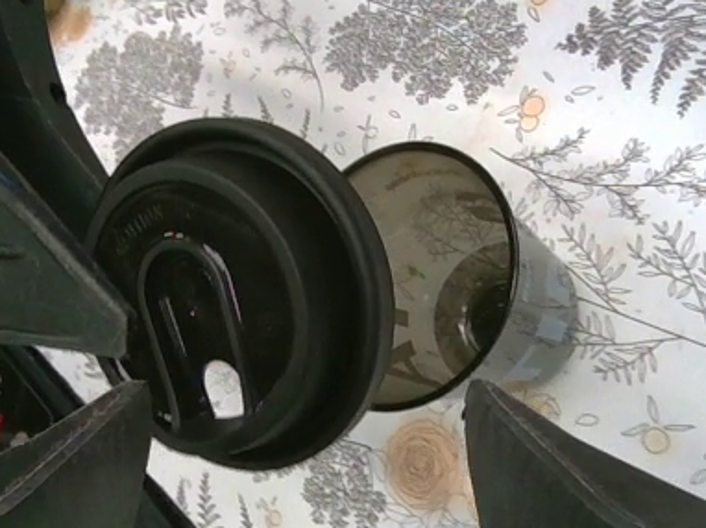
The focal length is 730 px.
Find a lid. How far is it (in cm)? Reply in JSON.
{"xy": [241, 246], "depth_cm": 15.8}
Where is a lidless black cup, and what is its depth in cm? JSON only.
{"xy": [483, 292], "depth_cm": 31.4}
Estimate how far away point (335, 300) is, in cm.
15.8
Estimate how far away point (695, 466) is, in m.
0.253
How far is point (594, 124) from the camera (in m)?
0.299
